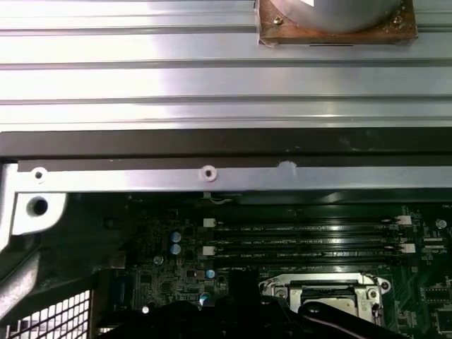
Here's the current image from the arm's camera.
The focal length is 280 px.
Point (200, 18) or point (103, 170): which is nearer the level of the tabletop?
point (200, 18)
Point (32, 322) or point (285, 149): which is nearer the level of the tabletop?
point (32, 322)
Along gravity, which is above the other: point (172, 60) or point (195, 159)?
point (195, 159)
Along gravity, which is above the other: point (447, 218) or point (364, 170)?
point (364, 170)
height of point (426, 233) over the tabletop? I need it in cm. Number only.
1.9
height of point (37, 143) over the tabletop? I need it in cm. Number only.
16.6
